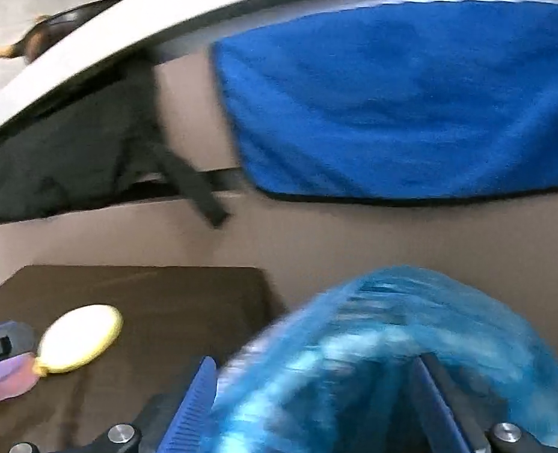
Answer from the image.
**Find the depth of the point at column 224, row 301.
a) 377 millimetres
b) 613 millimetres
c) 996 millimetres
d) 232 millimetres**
a) 377 millimetres

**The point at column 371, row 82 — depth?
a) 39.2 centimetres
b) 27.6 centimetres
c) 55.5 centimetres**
b) 27.6 centimetres

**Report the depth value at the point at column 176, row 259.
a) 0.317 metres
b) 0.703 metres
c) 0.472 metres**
c) 0.472 metres

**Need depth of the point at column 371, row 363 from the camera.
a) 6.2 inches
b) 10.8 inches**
b) 10.8 inches

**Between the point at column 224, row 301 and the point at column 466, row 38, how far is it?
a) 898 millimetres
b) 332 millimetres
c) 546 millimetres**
b) 332 millimetres

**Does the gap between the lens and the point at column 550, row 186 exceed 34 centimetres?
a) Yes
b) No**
b) No

